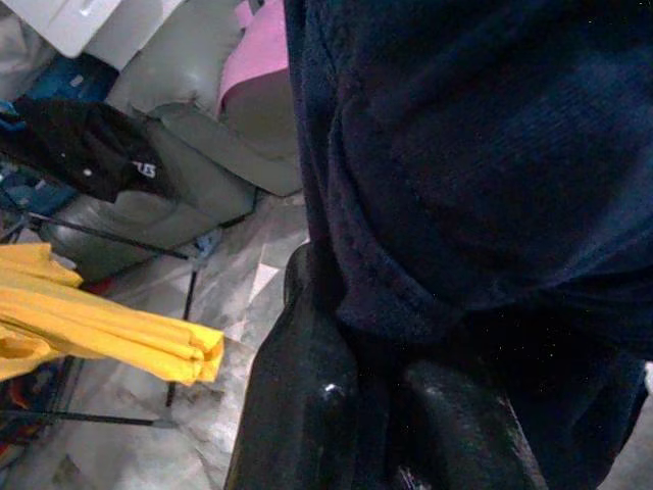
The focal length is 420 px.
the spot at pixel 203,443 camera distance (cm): 107.0
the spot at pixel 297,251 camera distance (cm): 9.1
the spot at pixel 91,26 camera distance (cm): 100.4
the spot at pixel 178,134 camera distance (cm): 104.6
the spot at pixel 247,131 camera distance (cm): 98.4
